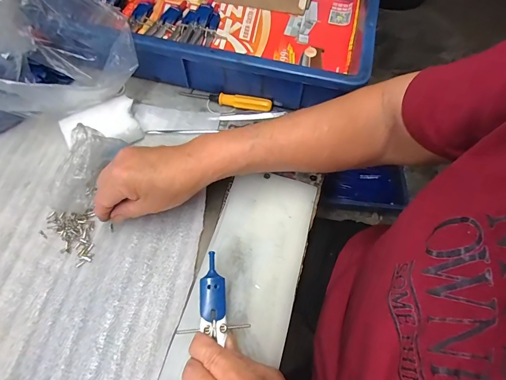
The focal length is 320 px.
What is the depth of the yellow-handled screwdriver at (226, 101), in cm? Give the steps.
Opposite edges: (180, 94), (272, 104)
Real size across the view ≈ 12.0 cm
Size in the image = sqrt((272 - 180)^2 + (104 - 94)^2) = 93 px
Depth = focal length * real size / size in the image = 320 * 12.0 / 93 = 41.3 cm
